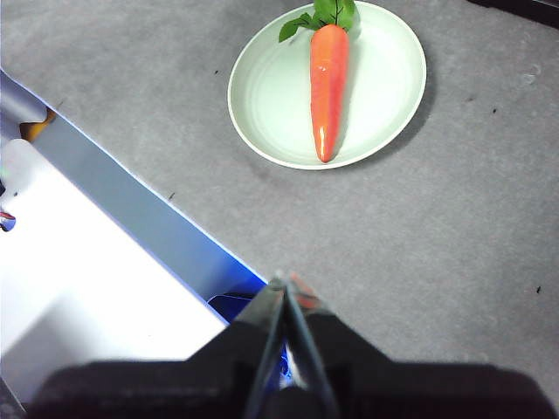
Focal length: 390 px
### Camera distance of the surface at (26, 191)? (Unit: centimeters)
46.2

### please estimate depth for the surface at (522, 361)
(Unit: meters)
0.297

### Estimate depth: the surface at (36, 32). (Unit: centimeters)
56.4

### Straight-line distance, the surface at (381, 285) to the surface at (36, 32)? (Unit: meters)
0.588

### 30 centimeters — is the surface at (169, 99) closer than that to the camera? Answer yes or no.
no

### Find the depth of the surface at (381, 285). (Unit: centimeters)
33.9

